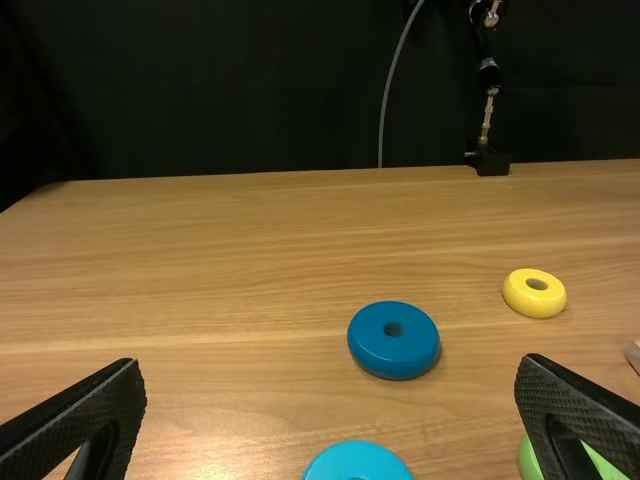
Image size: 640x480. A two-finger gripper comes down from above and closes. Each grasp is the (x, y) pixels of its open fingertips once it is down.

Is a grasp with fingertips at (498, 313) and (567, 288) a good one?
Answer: Yes

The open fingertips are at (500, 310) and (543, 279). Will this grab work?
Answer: Yes

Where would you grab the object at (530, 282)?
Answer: [[489, 285], [578, 314]]

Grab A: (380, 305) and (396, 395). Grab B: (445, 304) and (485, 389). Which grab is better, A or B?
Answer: A

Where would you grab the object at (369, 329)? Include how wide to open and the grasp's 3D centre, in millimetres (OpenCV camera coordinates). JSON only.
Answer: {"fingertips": [[334, 337], [452, 353]], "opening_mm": 87, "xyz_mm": [51, 80, 290]}

